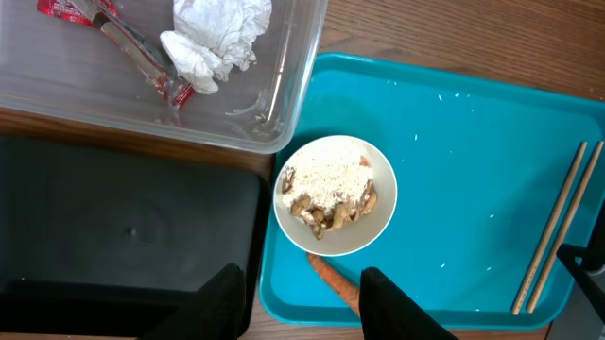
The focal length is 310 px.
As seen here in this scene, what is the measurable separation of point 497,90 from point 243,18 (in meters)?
0.276

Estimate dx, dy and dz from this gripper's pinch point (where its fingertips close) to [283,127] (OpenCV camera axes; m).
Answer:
(-0.015, -0.065, 0.130)

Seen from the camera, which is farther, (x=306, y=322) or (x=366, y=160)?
(x=306, y=322)

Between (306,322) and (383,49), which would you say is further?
(306,322)

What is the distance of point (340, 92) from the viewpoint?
0.315 metres

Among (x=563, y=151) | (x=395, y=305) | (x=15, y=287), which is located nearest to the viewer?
(x=395, y=305)

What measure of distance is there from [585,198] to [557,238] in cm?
6.0

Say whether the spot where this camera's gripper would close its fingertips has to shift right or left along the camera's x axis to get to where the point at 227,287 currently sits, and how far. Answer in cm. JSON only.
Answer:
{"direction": "left", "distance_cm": 1.8}

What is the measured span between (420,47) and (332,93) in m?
0.105

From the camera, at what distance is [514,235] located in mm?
389

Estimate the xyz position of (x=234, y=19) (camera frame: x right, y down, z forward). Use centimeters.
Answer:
(-5.8, -12.7, 25.6)

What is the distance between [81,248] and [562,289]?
0.590 metres

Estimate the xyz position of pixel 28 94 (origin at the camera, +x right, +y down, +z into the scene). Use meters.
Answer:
(-0.247, -0.068, 0.272)

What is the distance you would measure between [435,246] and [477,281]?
88 millimetres

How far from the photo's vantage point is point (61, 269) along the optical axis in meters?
0.312

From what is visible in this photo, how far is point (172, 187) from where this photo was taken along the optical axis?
1.013ft

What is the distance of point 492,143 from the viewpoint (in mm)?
354

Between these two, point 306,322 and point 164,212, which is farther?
point 306,322

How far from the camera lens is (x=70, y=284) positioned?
0.316m

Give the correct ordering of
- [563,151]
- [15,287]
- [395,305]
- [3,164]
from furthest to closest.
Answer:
[563,151] → [15,287] → [3,164] → [395,305]

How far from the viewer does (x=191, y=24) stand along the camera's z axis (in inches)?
9.56

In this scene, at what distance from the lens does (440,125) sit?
1.113 feet

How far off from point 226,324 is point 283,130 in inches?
6.24

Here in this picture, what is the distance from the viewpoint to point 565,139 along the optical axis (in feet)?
1.210

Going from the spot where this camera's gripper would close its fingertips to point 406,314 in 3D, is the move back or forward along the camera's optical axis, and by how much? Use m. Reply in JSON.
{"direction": "back", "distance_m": 0.032}

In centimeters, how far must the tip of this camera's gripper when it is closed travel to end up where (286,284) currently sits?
27.8

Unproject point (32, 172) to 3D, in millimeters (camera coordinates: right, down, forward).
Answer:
(-257, 1, 287)
